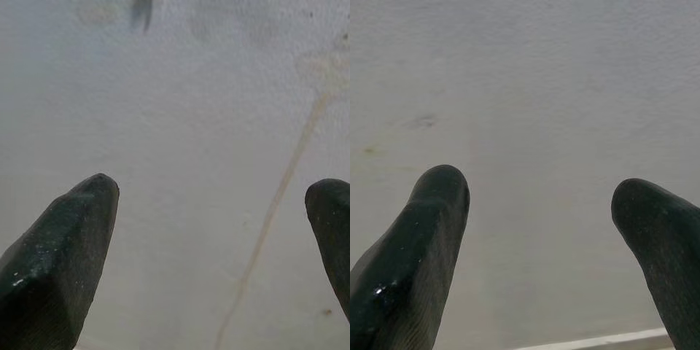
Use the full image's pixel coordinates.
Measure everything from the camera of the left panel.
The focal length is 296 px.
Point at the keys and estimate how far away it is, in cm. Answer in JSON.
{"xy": [142, 12], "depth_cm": 27.4}
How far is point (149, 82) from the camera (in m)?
0.310
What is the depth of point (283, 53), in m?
0.265
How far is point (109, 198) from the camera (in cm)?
9.2
